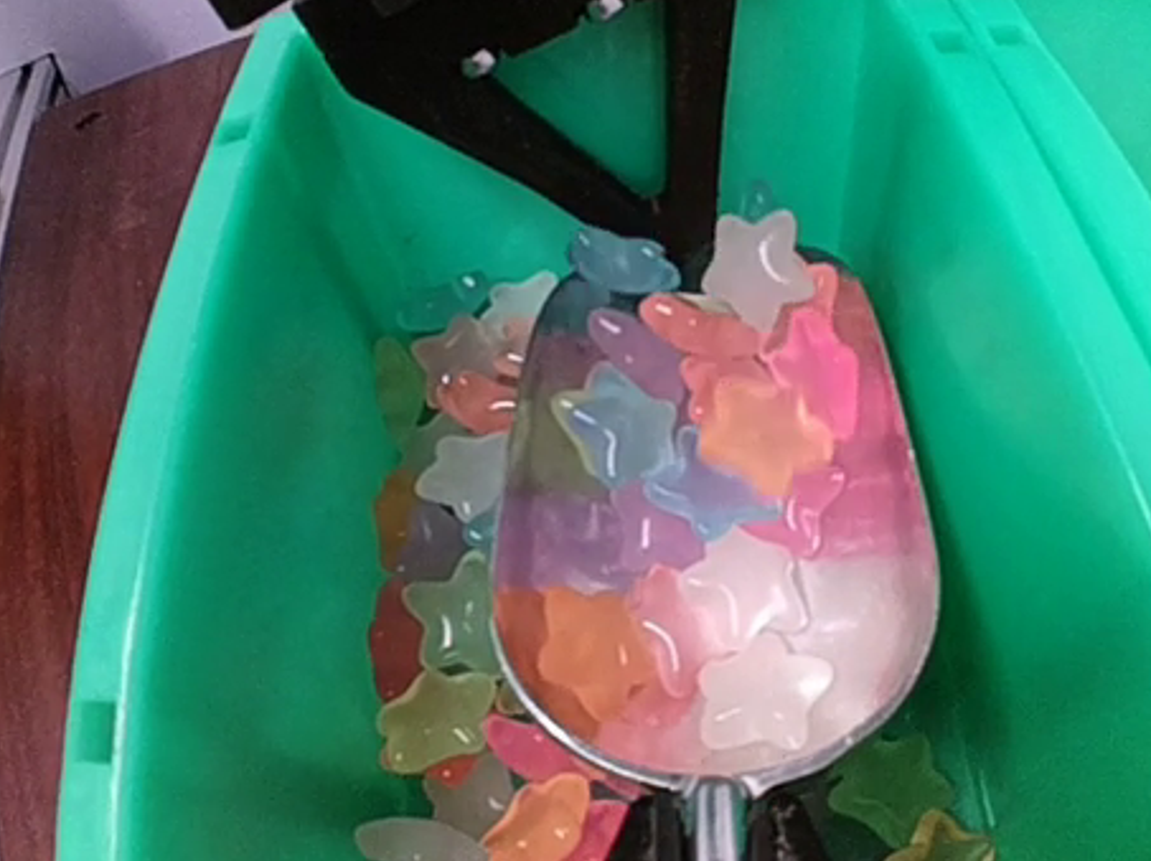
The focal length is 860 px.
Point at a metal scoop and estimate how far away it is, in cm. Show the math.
Location: (717, 570)
Edge pixels: (496, 596), (936, 596)
Apparent span = 936 − 496 = 440 px
True span ≈ 5.4 cm
Distance = focal length × true span ÷ apparent span = 860 × 5.4 ÷ 440 = 10.6 cm
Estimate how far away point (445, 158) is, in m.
0.159
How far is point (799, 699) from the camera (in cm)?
9.4
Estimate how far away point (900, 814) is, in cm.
12.2
